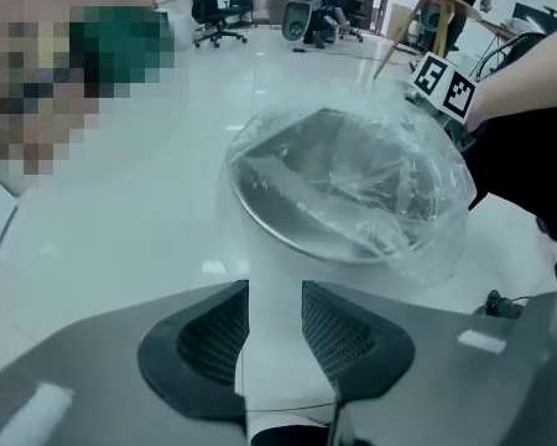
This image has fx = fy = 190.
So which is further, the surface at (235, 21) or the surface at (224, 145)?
The surface at (235, 21) sits farther back.
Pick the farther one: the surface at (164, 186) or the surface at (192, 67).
The farther one is the surface at (192, 67).
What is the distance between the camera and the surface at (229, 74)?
Around 103.8 centimetres.
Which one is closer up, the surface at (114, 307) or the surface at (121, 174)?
I'd say the surface at (114, 307).
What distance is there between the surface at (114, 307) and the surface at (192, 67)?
Just about 177.6 centimetres.
